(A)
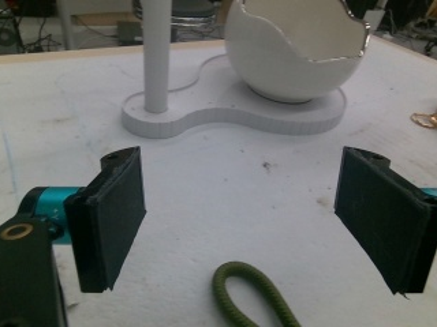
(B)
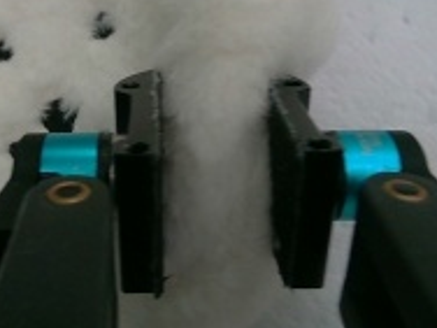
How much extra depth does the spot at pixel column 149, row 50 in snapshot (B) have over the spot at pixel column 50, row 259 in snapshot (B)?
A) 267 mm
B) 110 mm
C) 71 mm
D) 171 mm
C
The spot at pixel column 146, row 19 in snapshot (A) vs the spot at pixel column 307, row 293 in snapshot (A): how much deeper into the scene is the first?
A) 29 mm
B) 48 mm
B
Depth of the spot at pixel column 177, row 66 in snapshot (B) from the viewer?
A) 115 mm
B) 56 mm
A
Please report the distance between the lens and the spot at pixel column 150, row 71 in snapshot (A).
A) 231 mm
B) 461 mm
A
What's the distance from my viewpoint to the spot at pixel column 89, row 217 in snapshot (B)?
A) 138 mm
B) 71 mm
B
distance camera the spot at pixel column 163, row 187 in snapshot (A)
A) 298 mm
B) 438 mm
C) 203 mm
C
